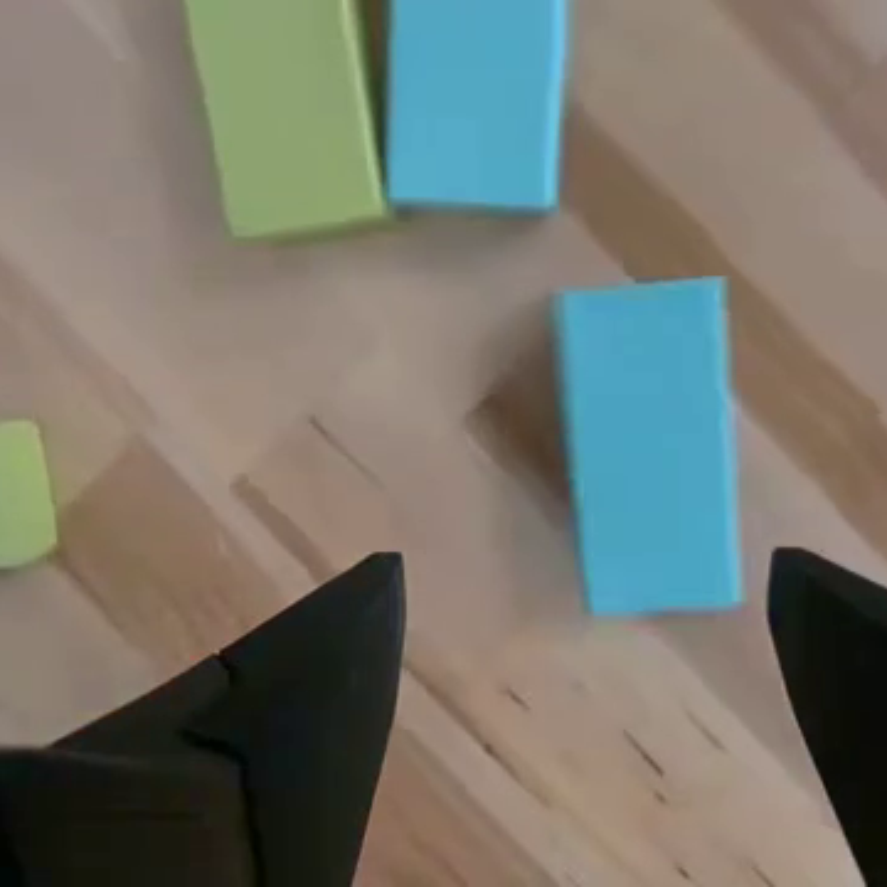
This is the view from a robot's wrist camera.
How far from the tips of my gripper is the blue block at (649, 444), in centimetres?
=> Looks like 4.3 cm.
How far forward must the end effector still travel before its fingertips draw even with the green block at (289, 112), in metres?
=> 0.056 m in the pointing direction.
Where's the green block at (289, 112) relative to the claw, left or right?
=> That's left.
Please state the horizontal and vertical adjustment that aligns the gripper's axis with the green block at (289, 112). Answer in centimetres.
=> Go 5.1 cm left and 6.2 cm up.
